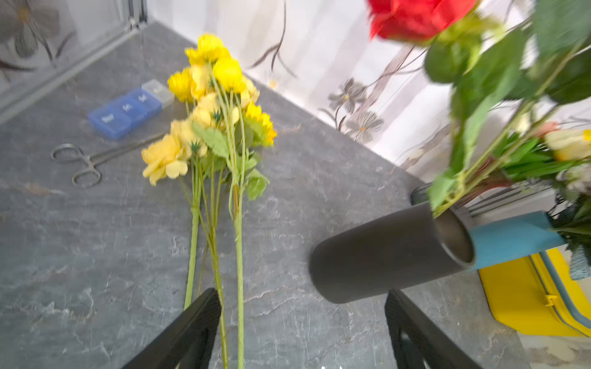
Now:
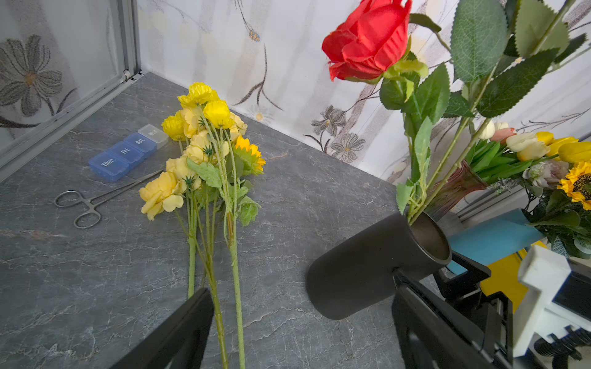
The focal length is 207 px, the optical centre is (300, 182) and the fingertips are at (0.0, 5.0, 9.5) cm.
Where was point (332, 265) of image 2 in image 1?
[339, 251]
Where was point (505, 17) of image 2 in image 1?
out of view
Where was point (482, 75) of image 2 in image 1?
[562, 49]
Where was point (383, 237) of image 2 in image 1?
[402, 230]
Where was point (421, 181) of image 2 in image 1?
[461, 174]
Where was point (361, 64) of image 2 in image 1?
[414, 18]
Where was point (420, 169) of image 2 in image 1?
[464, 160]
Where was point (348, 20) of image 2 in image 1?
out of view
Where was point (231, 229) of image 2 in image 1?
[236, 202]
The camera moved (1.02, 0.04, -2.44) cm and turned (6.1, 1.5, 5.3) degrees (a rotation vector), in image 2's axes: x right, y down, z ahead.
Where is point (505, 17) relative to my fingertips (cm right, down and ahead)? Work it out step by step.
Match in image 1: out of view, so can't triangulate
Depth: about 16.2 cm
Right of the camera: about 16.1 cm
Down from the camera: about -12.2 cm
Offset = (right, down, depth) - fingertips = (16.1, -12.2, 16.2) - (0.0, 5.0, 9.5) = (16.1, -17.2, 6.7) cm
If I closed now, would that point be between the fingertips? no
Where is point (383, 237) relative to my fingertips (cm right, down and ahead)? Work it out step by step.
Match in image 1: (402, 230)
Lens distortion: small
Without the rotation = (402, 230) rotated by (-6.1, -1.5, -5.3) degrees = (403, 243)
Disparity in x = 403 - 383 = 20 px
Pixels from centre = 403 - 300 = 103 px
Depth = (focal length * move right - pixels from centre * move ahead) / disparity = (207 * 1.02 - 103 * (-2.44)) / 20 = (211.14 - (-251.32)) / 20 = 462.46 / 20 = 23.1 cm
Right of the camera: about 9.3 cm
Down from the camera: about 5.8 cm
Offset = (right, down, depth) - fingertips = (9.3, 5.8, 23.1) - (0.0, 5.0, 9.5) = (9.3, 0.8, 13.6) cm
If I closed now, would that point be between the fingertips? no
